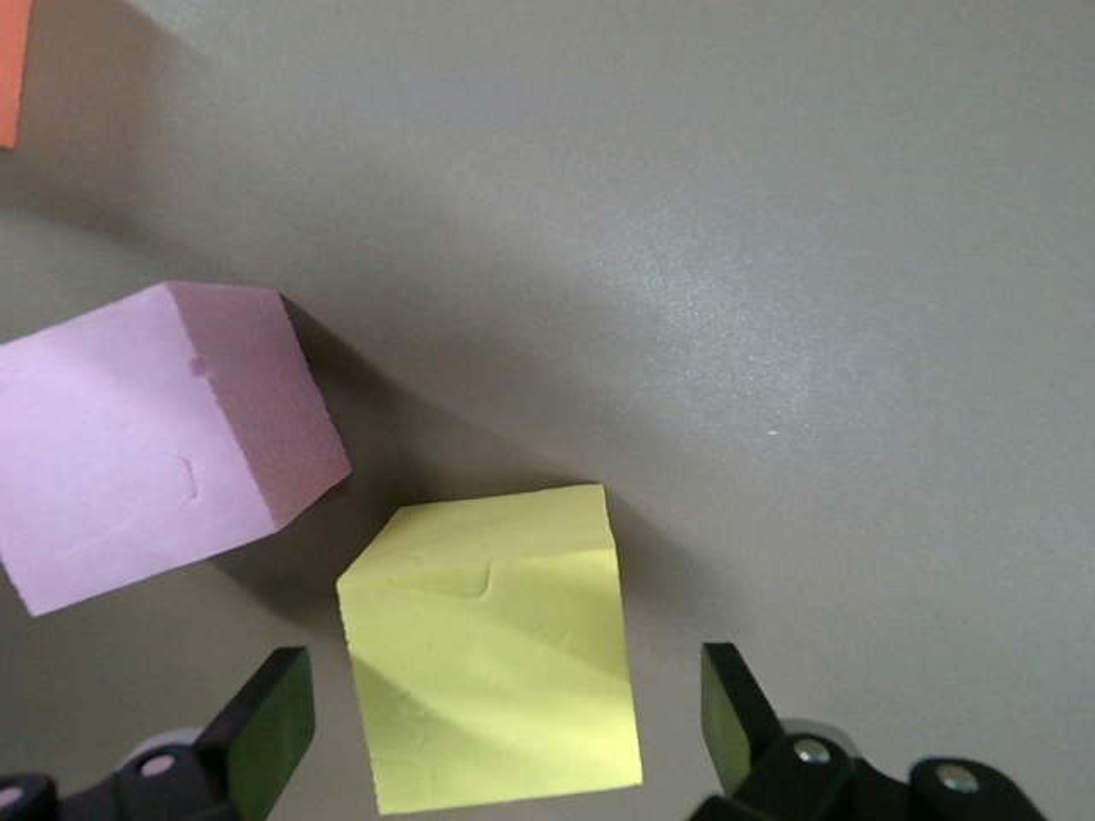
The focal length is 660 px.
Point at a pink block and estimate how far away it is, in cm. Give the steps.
Position in the image: (168, 437)
Edge pixels: (96, 310), (194, 560)
Size in pixels = sqrt((194 - 96)^2 + (560 - 310)^2) = 269 px
Real size: about 5.8 cm
Depth = focal length * real size / size in pixels = 660 * 5.8 / 269 = 14.2 cm
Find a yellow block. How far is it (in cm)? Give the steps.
Position in the image: (485, 611)
Edge pixels: (352, 666), (624, 634)
Size in pixels = sqrt((624 - 352)^2 + (666 - 634)^2) = 274 px
Real size: about 6.1 cm
Depth = focal length * real size / size in pixels = 660 * 6.1 / 274 = 14.7 cm
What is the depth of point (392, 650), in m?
0.147
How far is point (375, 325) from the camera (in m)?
0.196
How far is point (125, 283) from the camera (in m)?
0.195
